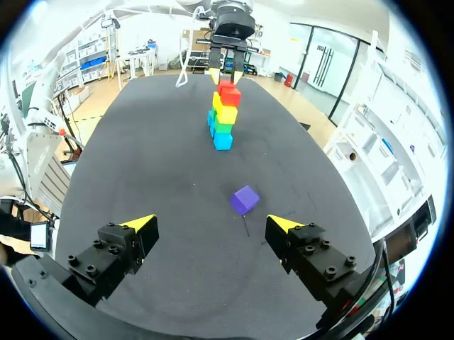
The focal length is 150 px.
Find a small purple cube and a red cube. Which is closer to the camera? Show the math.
Small purple cube: pixel (245, 198), depth: about 21.2 cm
Red cube: pixel (230, 95), depth: about 25.4 cm
Depths: 21.2 < 25.4
Closer to the camera: small purple cube
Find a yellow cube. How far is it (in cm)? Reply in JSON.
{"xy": [228, 113], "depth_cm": 26.7}
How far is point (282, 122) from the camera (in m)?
0.445
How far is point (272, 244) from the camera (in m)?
0.089
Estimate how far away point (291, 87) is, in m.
3.670
